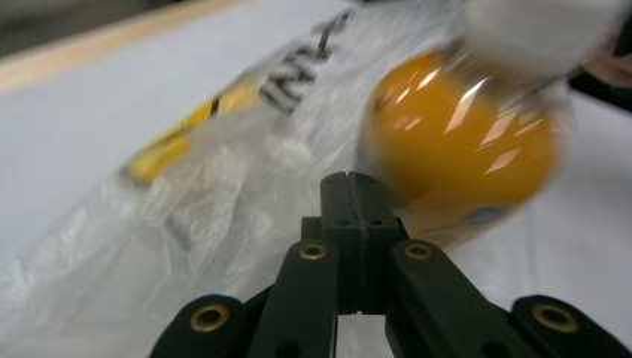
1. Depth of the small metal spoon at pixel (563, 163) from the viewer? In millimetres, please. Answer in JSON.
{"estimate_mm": null}
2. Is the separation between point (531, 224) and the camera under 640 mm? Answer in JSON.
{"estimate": true}
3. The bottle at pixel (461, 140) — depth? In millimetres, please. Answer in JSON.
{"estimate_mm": 86}
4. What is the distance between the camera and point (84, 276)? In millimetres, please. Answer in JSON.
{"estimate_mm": 177}
